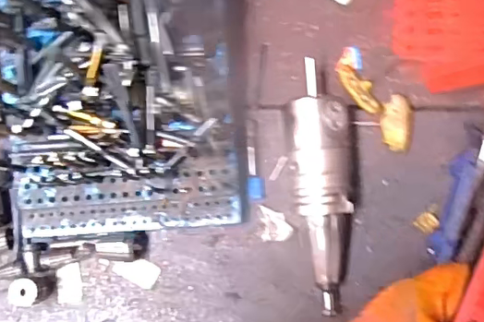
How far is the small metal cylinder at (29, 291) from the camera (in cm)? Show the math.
Endpoints: (7, 292), (55, 289)
Real size ≈ 5.0 cm
Size in pixels = √((55 - 7)² + (292 - 289)²) = 48 px
Focal length ≈ 520 px
Distance from the camera = focal length × real size / size in pixels = 520 × 5.0 / 48 = 54.2 cm
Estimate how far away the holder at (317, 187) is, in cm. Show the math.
Endpoints: (312, 57), (328, 315)
Real size ≈ 25.8 cm
Size in pixels = √((328 - 312)² + (315 - 57)²) = 258 px
Distance from the camera = focal length × real size / size in pixels = 520 × 25.8 / 258 = 52.0 cm
